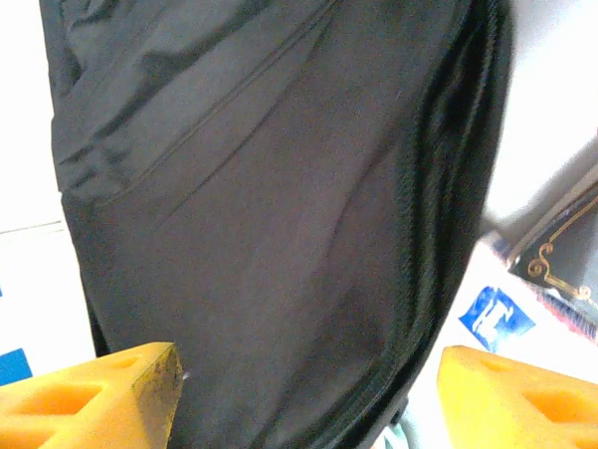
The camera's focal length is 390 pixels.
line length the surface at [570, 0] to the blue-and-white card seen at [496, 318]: 6 inches
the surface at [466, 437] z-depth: 3 inches
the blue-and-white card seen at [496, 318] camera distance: 8 inches
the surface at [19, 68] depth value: 21 inches
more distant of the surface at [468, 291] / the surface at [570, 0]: the surface at [468, 291]
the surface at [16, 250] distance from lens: 32 inches
